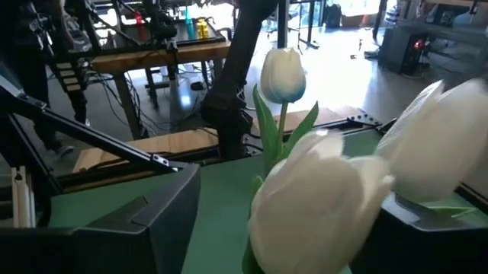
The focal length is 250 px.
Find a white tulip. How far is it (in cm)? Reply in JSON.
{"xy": [324, 190], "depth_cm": 5.8}
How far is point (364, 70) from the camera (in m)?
3.273
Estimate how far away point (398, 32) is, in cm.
300.6
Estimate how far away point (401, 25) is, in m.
3.060
